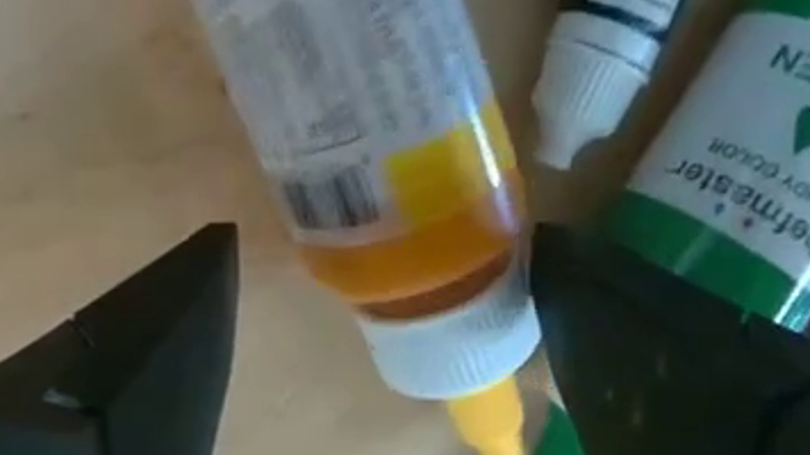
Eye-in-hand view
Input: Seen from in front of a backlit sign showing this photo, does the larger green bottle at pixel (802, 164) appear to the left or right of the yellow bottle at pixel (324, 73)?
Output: right
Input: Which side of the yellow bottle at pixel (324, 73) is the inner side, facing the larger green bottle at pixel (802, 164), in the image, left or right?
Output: right
